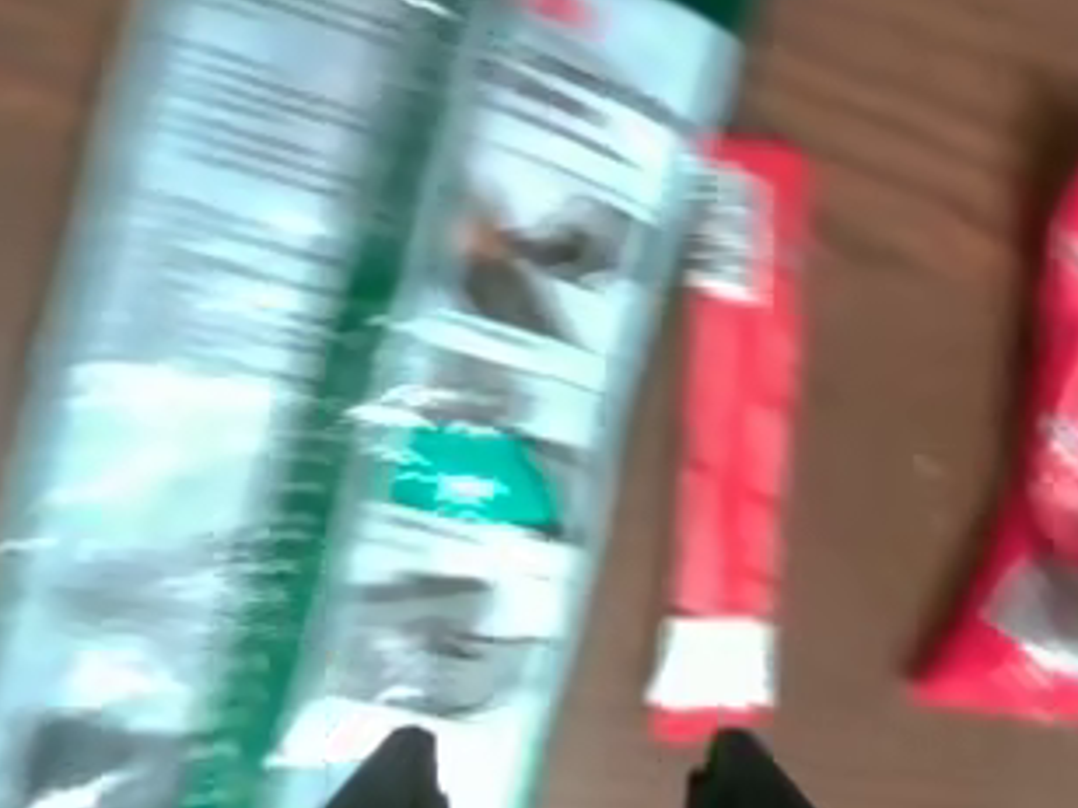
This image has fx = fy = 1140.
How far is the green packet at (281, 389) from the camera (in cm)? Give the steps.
Actual size ≈ 13.8 cm
Endpoints: (44, 322), (613, 483)
Apparent size = sqrt((613 - 44)^2 + (483 - 322)^2) = 591 px
Distance = focal length * actual size / apparent size = 1140 * 13.8 / 591 = 26.6 cm
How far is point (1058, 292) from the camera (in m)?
0.29
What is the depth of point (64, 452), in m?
0.25
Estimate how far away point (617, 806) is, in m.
0.30
